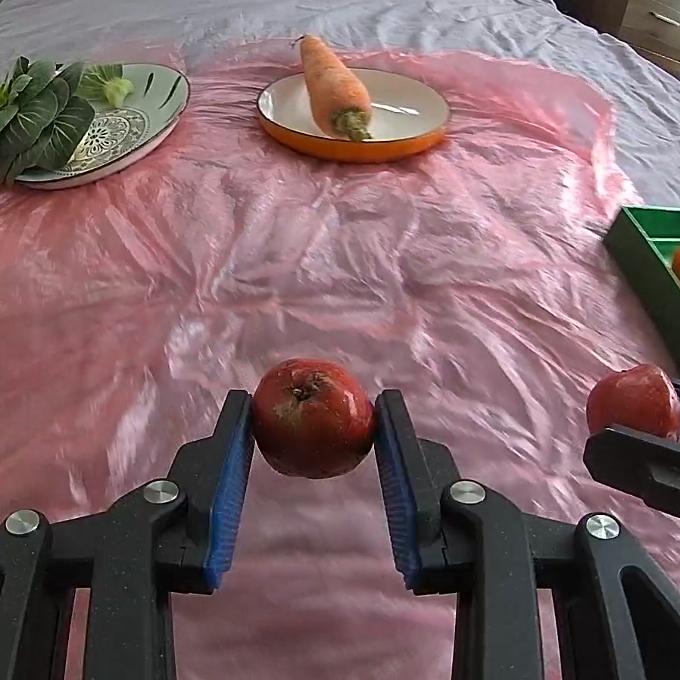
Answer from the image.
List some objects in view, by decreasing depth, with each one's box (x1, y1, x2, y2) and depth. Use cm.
1. green leafy vegetable: [78, 64, 134, 108], 42.0 cm
2. orange plate: [257, 68, 450, 163], 38.3 cm
3. green patterned plate: [17, 64, 189, 189], 37.1 cm
4. orange carrot: [300, 35, 372, 142], 34.1 cm

